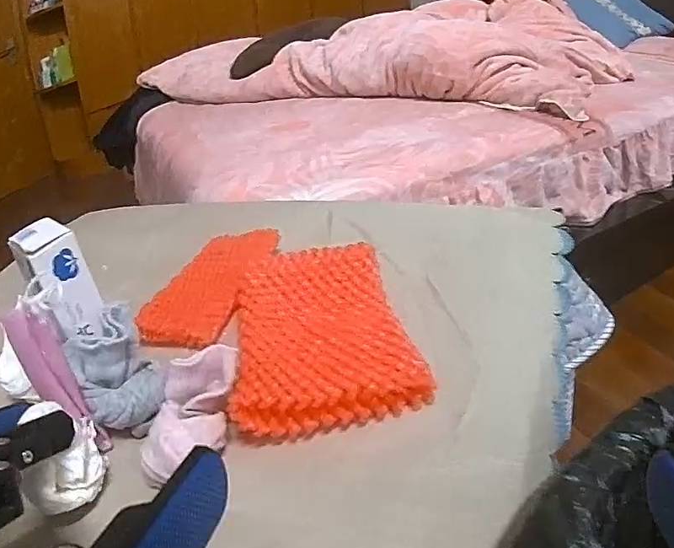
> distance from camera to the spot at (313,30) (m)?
roughly 1.318 meters
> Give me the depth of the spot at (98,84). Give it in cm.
roughly 272.4 centimeters
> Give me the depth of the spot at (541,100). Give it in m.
roughly 0.912 meters
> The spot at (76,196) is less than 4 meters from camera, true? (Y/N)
Y
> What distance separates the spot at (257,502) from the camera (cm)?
roughly 21.7 centimeters
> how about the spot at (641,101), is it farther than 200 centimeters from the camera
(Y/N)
N
